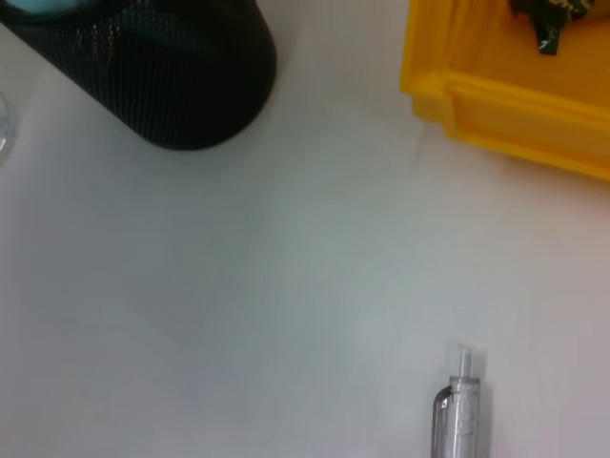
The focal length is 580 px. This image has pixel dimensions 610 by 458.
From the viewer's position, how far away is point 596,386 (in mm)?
213

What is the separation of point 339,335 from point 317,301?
0.017m

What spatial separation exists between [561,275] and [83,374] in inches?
7.98

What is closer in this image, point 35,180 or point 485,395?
point 485,395

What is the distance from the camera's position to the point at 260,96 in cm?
25.6

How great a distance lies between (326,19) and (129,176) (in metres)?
0.118

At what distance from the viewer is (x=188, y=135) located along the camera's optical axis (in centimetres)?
25.2

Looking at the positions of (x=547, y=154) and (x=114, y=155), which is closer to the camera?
(x=547, y=154)

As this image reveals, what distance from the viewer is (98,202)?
10.69 inches

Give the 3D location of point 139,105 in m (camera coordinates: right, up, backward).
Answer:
(-0.066, 0.048, -0.225)

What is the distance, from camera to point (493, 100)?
0.601 ft

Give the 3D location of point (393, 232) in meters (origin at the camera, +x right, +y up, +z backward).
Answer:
(0.034, -0.001, -0.241)

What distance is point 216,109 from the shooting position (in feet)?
0.791

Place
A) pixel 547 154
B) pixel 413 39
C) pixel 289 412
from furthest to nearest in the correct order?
pixel 289 412
pixel 547 154
pixel 413 39

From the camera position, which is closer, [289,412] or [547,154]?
[547,154]

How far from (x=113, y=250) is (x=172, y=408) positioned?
7.6cm

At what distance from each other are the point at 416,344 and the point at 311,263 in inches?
2.14

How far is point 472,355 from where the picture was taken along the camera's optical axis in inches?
8.81

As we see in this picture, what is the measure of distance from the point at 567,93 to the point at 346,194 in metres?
0.099

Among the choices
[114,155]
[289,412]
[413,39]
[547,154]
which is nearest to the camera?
[413,39]

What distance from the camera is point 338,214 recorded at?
24.8 centimetres

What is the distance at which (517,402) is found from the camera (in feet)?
0.713

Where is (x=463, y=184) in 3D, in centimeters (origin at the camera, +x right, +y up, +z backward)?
(6.3, 1.9, -24.0)
